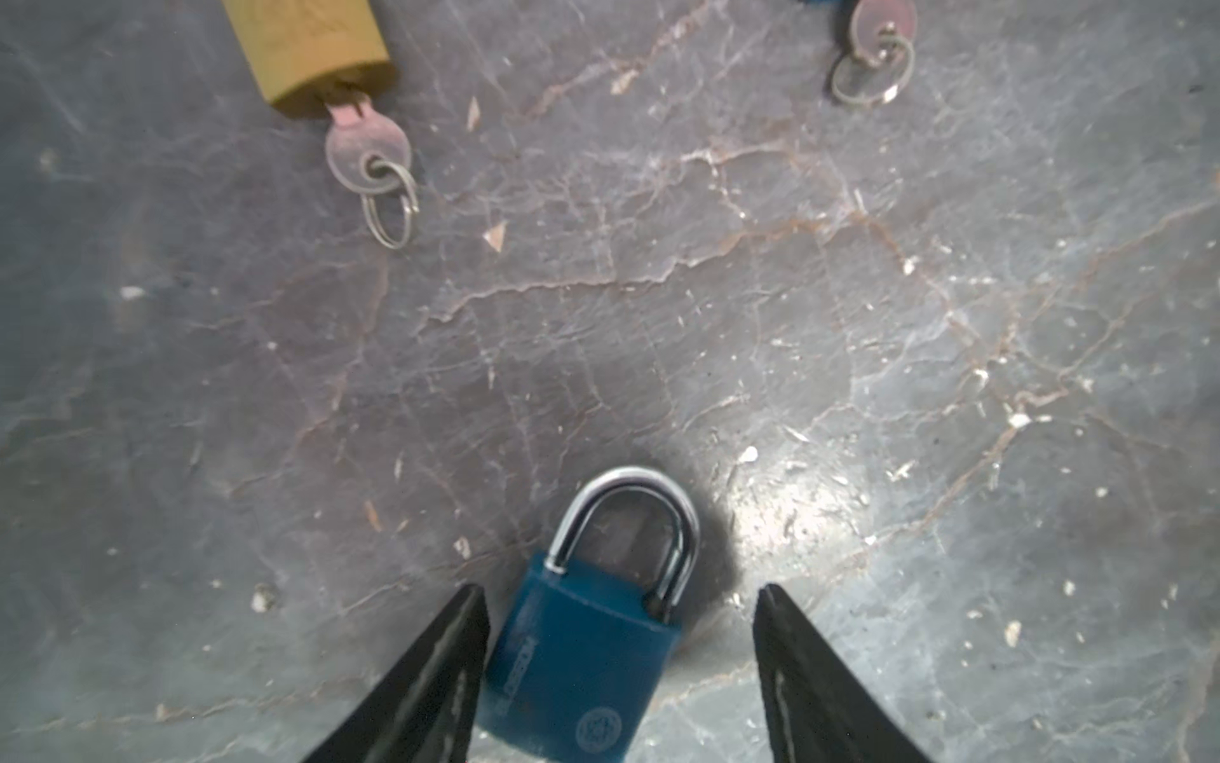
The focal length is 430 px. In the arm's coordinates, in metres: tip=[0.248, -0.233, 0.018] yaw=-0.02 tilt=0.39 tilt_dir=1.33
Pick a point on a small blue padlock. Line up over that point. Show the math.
Small blue padlock: pixel (586, 642)
Spot straight below the gripper: (614, 614)
Offset right in the image: about -0.006 m
Offset up in the image: about -0.003 m
Image right, in the arm's axes = (cos(yaw), sin(yaw)) = (cos(-0.02), sin(-0.02)) = (1.000, -0.020)
Image up, in the arm's axes = (-sin(yaw), cos(yaw)) = (0.020, 1.000)
Move = offset right * image right + offset up * image up = -0.006 * (1.000, -0.020) + (-0.003) * (0.020, 1.000) = (-0.006, -0.003) m
Goal = tip + move = (0.248, -0.233) + (-0.006, -0.003) = (0.242, -0.236) m
Distance to move = sqrt((-0.006)^2 + (-0.003)^2) = 0.007 m
Already lined up (within 0.02 m)? 0.007 < 0.02, so yes
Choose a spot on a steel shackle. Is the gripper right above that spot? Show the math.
Steel shackle: pixel (645, 481)
Spot straight below the gripper: (614, 614)
Offset right in the image: about 0.008 m
Offset up in the image: about 0.026 m
Image right, in the arm's axes = (cos(yaw), sin(yaw)) = (cos(-0.02), sin(-0.02)) = (1.000, -0.020)
Image up, in the arm's axes = (-sin(yaw), cos(yaw)) = (0.020, 1.000)
Move = offset right * image right + offset up * image up = 0.008 * (1.000, -0.020) + 0.026 * (0.020, 1.000) = (0.009, 0.026) m
Goal = tip + move = (0.248, -0.233) + (0.009, 0.026) = (0.257, -0.207) m
Distance to move = sqrt(0.009^2 + 0.026^2) = 0.028 m
Lined up (within 0.02 m)? 0.028 >= 0.02, so no
